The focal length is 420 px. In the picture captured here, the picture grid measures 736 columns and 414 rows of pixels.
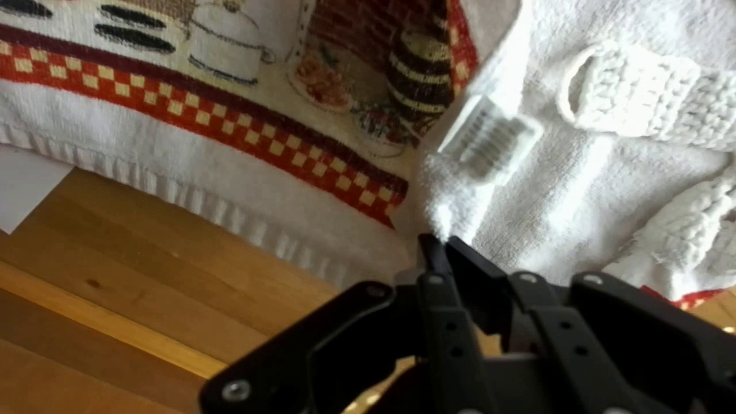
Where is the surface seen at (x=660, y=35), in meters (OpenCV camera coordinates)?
(0.154, -0.093, 0.225)

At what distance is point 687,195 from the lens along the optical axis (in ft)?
0.89

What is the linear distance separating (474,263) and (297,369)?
0.07 m

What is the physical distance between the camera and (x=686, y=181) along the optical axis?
0.879 ft

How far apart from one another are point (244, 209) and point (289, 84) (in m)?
0.08

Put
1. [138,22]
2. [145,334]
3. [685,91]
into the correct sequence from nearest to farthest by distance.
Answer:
[138,22]
[685,91]
[145,334]

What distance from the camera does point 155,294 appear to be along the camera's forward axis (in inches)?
11.49

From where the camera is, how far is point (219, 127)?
239mm

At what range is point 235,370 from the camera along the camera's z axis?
0.09 metres

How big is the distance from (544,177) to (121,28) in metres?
0.25

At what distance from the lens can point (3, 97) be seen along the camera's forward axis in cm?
22.6

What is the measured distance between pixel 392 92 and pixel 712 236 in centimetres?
22.4

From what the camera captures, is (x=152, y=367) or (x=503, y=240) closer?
(x=503, y=240)

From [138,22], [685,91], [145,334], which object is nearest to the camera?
[138,22]

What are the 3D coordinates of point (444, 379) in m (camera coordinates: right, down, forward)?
(0.014, 0.031, 0.078)

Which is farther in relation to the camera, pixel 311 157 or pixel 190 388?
pixel 190 388

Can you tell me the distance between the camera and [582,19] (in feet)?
0.72

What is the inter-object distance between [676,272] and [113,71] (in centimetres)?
36.2

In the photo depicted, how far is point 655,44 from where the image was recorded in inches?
8.96

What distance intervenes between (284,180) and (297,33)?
0.08 meters

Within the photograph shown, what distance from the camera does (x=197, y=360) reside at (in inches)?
12.40

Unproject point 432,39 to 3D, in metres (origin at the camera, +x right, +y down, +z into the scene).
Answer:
(0.030, -0.084, 0.208)
